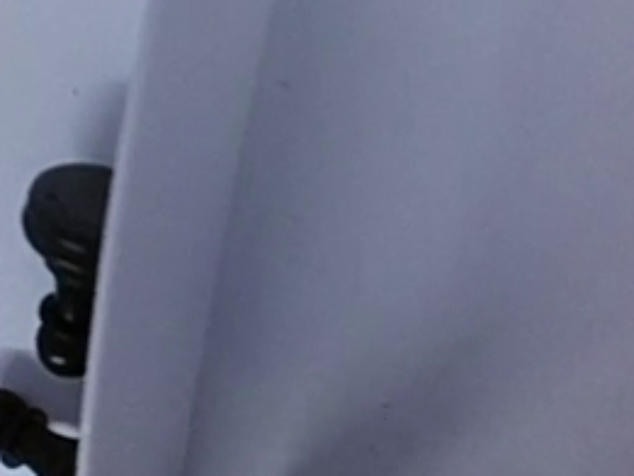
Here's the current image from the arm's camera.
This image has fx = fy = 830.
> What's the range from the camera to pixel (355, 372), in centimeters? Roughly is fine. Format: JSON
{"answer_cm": 9}
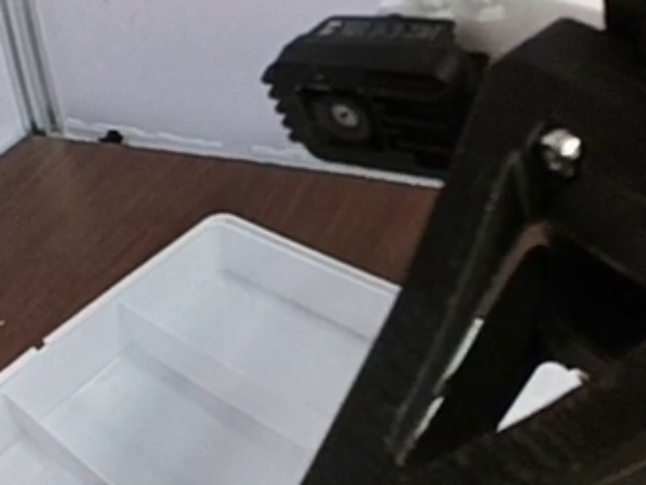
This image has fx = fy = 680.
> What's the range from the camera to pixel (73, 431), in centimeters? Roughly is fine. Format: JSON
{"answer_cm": 32}
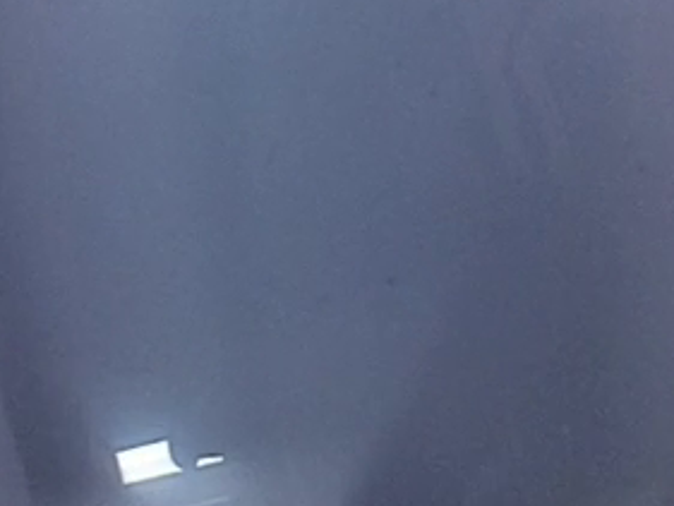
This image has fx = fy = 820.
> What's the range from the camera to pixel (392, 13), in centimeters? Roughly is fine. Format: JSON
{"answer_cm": 7}
